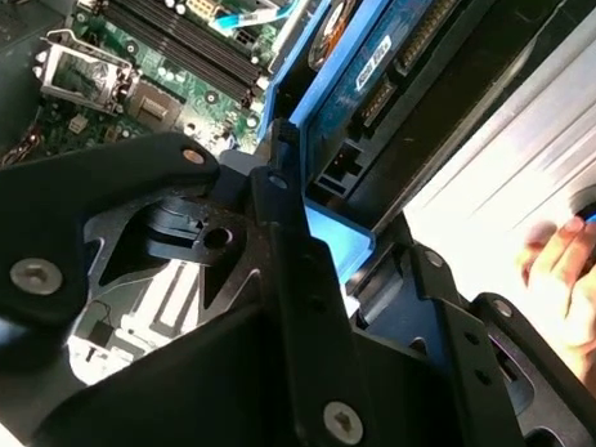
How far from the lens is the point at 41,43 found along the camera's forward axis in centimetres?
38.8

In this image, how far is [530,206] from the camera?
1.523ft

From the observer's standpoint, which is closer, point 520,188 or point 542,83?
point 542,83

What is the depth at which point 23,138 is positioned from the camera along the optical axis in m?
0.46

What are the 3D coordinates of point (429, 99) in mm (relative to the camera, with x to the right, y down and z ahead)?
(30, -28, 114)

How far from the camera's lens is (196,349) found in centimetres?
7.2

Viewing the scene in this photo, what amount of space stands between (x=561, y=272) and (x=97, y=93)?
16.49 inches

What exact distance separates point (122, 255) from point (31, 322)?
0.143 feet

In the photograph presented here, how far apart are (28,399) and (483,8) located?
104 mm

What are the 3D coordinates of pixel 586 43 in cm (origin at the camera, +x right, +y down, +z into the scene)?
(21.6, -13.5, 37.6)

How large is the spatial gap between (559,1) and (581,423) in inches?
3.15

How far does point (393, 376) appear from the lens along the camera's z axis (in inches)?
3.35

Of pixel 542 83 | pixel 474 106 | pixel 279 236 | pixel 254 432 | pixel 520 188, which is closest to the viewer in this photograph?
pixel 254 432

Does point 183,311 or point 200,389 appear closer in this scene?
point 200,389

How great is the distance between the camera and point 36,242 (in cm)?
7.0

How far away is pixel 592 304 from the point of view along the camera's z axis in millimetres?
417

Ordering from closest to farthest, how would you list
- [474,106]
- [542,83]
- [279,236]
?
[279,236] → [474,106] → [542,83]

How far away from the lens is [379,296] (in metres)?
0.13

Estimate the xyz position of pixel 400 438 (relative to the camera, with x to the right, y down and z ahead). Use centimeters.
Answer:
(1.5, 3.1, 7.5)

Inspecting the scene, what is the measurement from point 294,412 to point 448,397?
1.23 inches

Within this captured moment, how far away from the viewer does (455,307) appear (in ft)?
0.34

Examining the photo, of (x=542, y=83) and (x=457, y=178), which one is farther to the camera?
(x=457, y=178)

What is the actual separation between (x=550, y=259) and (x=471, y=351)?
15.37 inches
